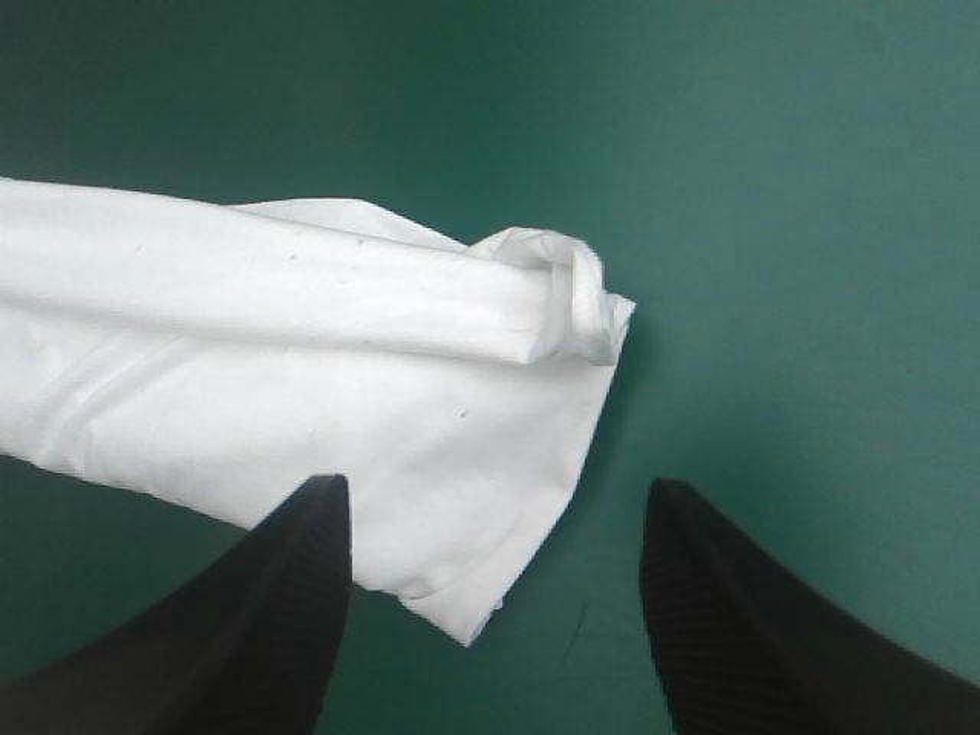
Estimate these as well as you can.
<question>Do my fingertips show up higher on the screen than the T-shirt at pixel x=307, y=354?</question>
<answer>No.</answer>
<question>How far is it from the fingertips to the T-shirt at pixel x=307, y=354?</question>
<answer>0.213 m.</answer>
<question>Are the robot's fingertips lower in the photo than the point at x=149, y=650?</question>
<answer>No.</answer>
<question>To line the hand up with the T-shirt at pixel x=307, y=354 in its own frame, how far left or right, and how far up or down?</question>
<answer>0.079 m left / 0.049 m down.</answer>
